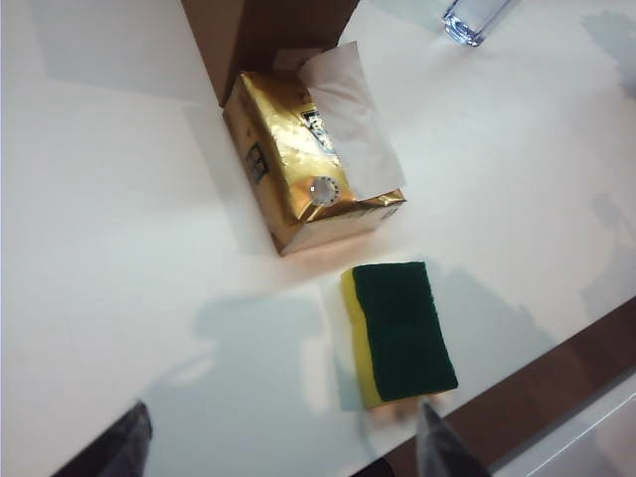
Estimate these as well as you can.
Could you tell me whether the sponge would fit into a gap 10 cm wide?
yes
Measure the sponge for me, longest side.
Looks like 10.0 cm.
